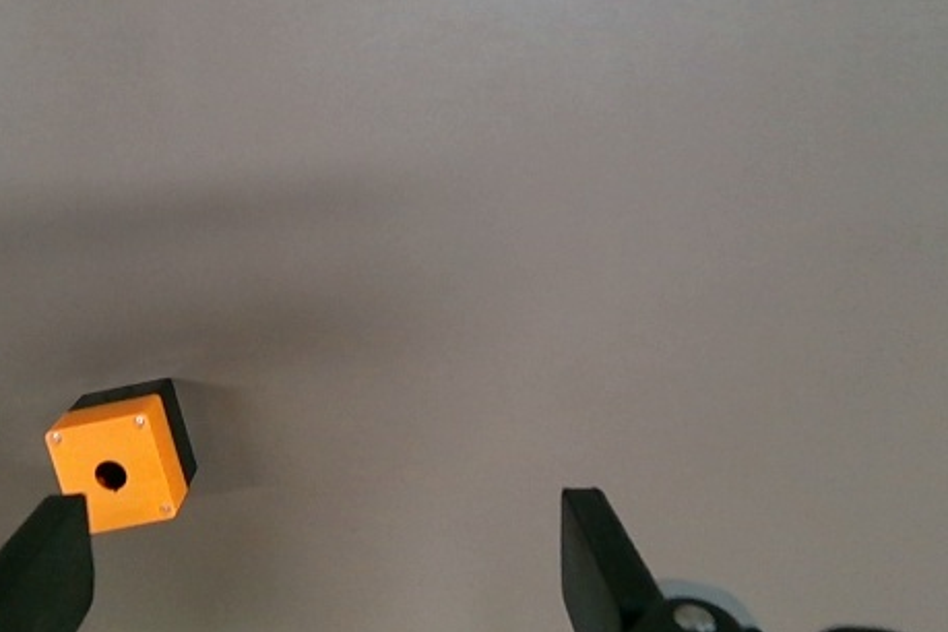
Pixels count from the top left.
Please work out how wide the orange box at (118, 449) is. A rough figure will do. Just about 92 millimeters.
